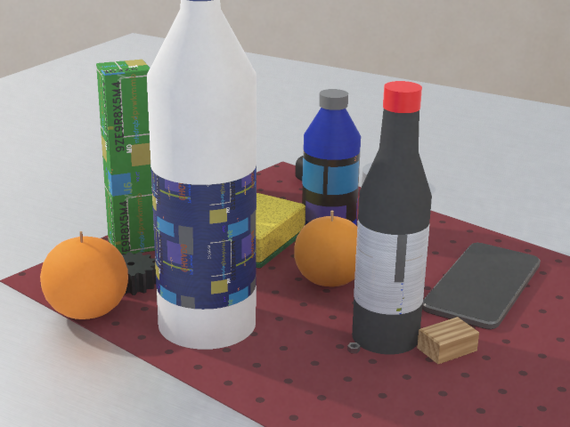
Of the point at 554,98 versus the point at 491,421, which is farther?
the point at 554,98

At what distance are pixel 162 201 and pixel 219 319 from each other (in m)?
0.115

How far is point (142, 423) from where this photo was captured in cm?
74.4

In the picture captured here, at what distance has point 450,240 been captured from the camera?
103.8cm

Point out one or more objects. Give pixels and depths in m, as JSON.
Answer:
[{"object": "phone", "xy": [482, 286], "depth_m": 0.931}, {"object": "block", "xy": [448, 340], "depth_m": 0.817}]

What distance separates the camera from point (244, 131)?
2.533ft

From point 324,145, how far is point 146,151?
0.181 metres

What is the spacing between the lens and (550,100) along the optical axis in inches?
133.39

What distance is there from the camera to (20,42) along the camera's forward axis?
325.7cm

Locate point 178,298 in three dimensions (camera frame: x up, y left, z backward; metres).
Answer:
(-0.072, 0.090, -0.822)

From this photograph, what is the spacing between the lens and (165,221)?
0.799 metres

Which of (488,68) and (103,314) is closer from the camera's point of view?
(103,314)

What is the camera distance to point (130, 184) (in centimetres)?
96.4

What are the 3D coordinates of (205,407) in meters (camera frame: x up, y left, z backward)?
(-0.154, 0.063, -0.764)

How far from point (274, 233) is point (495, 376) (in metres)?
0.281

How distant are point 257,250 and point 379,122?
480 millimetres

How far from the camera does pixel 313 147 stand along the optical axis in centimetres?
100.0

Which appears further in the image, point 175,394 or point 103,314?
point 103,314
